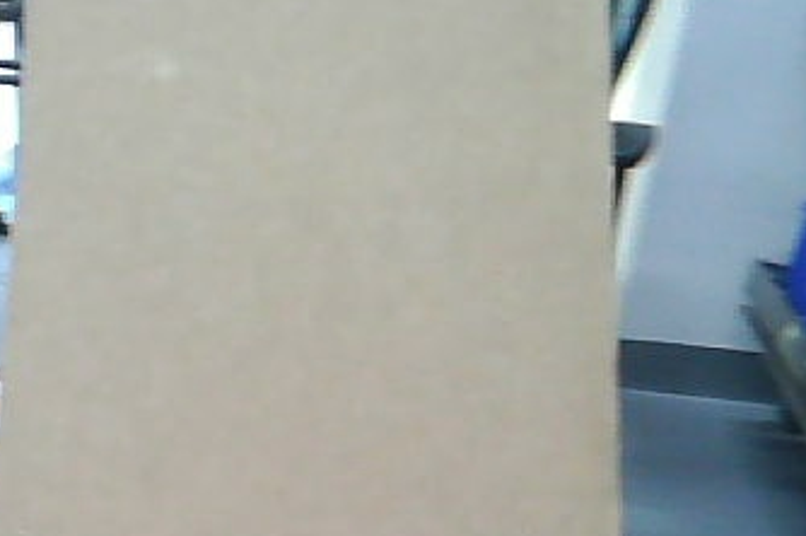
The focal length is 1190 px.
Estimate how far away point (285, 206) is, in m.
0.087
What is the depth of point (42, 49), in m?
0.088
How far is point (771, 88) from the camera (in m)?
2.056
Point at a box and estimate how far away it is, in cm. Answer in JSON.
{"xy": [307, 464], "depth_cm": 8.3}
